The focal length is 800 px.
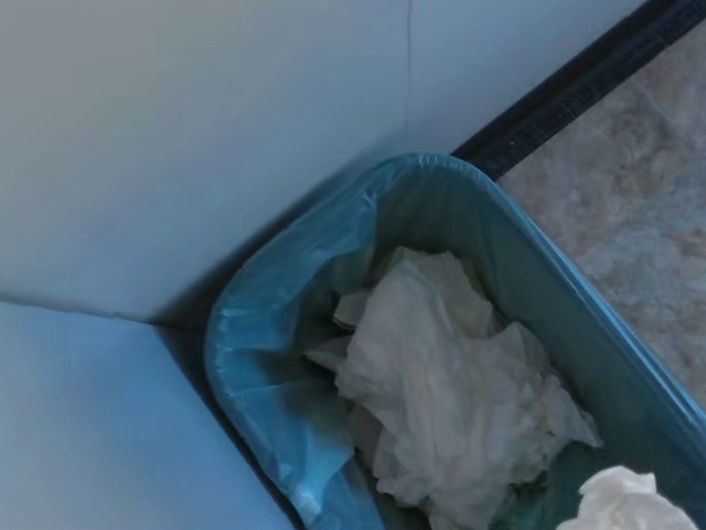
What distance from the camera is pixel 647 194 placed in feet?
3.003

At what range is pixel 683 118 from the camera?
0.911 metres

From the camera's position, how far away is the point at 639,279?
3.007 feet

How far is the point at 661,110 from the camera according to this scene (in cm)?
91.4

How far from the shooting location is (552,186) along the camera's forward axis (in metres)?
0.927

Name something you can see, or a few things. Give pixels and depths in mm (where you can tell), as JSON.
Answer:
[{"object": "large white paper wad", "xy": [448, 388], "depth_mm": 716}, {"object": "tissue", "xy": [622, 521]}]

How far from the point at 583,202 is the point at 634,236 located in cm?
6.7

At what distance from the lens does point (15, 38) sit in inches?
10.42

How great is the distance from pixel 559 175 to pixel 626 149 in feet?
0.258

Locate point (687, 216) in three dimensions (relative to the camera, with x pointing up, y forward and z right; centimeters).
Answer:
(5.5, 91.0, 37.5)

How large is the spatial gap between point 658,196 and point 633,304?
12.5 centimetres

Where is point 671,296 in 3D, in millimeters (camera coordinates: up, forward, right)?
(-35, 912, 357)

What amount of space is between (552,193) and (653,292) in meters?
0.157

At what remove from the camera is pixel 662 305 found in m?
0.914

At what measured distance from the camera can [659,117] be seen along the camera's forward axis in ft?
2.999
